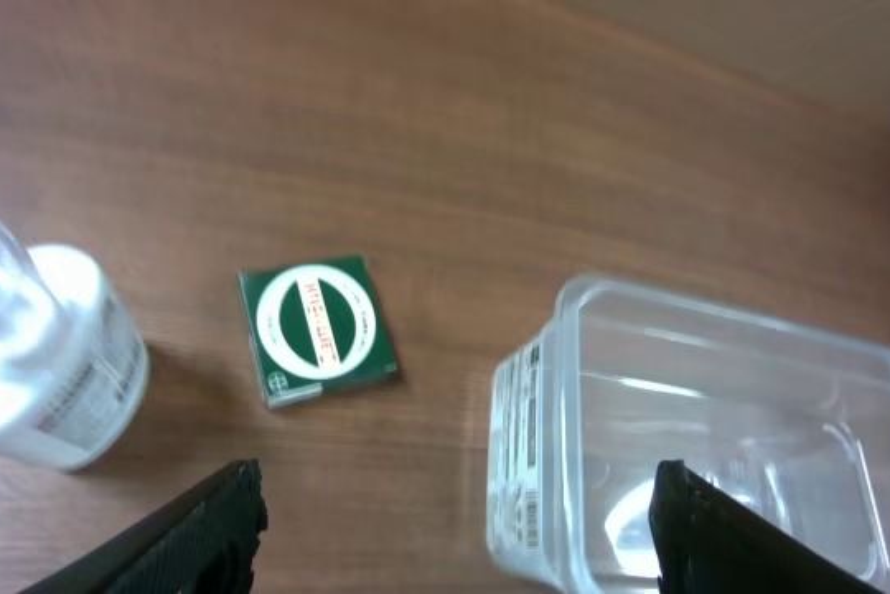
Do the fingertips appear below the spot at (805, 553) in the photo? no
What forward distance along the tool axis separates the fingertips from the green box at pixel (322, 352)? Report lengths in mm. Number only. 144
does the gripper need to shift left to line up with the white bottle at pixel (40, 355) yes
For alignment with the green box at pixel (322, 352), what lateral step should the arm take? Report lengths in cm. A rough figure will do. left: 6
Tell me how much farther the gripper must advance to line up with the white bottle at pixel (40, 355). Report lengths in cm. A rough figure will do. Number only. 5
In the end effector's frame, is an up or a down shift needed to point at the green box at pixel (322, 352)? down
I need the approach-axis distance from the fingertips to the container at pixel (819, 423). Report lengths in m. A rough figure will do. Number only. 0.24
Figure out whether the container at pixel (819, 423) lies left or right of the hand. right
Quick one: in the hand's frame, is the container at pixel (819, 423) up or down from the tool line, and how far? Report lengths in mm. down: 178
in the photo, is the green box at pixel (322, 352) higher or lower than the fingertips higher
